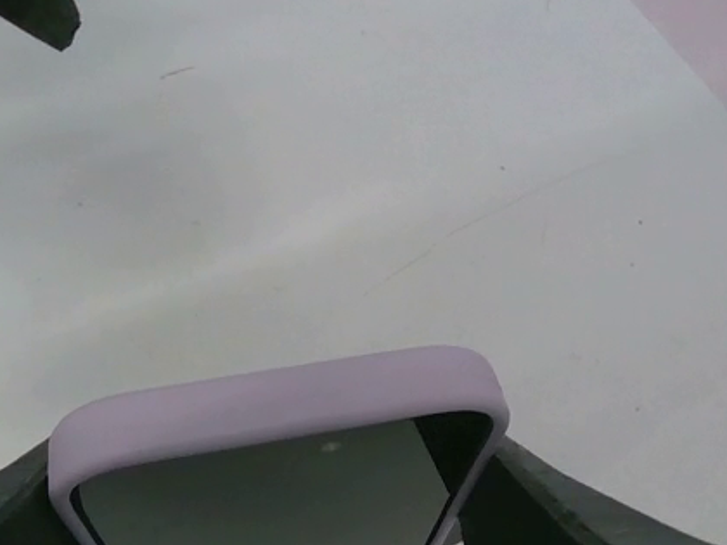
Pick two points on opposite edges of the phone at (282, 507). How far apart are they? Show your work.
Physical span ≈ 7.1 cm
Endpoints: (78, 541), (476, 476)
Span in pixels = √((476 − 78)² + (541 − 476)²) = 403 px
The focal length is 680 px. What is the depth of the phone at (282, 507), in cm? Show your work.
Distance = focal length × physical span ÷ span in pixels = 680 × 7.1 ÷ 403 = 12.0 cm
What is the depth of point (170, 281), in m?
0.40
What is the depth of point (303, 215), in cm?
43.2
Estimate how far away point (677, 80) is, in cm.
53.2
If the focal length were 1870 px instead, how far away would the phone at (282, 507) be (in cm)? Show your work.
Distance = focal length × physical span ÷ span in pixels = 1870 × 7.1 ÷ 403 = 32.9 cm
